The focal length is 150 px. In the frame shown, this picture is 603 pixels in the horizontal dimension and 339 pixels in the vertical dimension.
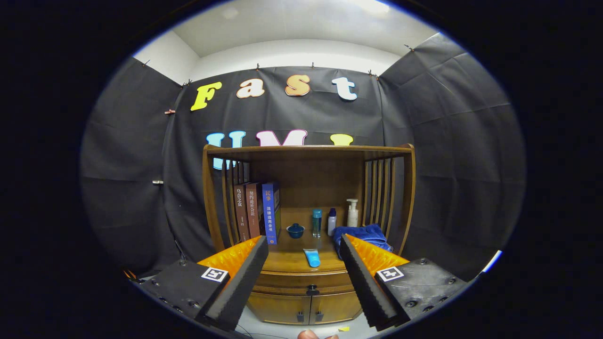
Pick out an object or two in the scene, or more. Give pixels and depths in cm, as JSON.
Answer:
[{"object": "countertop", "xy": [290, 261], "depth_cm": 40.7}, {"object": "drawer", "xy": [301, 282], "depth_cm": 34.8}, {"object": "small dark blue lidded cup", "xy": [296, 230], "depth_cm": 57.7}, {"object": "small white bottle", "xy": [331, 221], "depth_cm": 59.7}, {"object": "pump bottle", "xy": [352, 213], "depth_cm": 59.3}, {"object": "blue towel", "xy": [365, 234], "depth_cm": 45.0}]

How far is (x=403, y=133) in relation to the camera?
3.020 feet

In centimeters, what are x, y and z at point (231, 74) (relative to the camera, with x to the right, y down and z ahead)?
(-68.4, -107.8, 99.4)

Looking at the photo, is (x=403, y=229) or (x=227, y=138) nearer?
(x=403, y=229)

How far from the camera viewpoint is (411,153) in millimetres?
340

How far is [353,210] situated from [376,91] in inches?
45.68

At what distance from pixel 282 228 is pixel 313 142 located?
0.639m

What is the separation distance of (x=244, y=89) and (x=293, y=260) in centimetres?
133.5

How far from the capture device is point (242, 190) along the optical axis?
484 mm

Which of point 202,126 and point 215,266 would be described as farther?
point 202,126

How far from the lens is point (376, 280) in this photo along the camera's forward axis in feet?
0.200

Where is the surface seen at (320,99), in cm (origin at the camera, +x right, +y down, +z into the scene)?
(11.6, -65.0, 101.5)

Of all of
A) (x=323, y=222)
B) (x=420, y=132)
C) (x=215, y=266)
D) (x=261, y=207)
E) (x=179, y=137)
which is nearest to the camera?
(x=215, y=266)

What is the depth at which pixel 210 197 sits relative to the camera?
0.329 meters

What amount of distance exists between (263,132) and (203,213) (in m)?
0.824

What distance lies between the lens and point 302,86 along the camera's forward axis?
101.6cm

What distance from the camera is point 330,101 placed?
3.337 feet

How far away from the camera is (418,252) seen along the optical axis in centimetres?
68.3
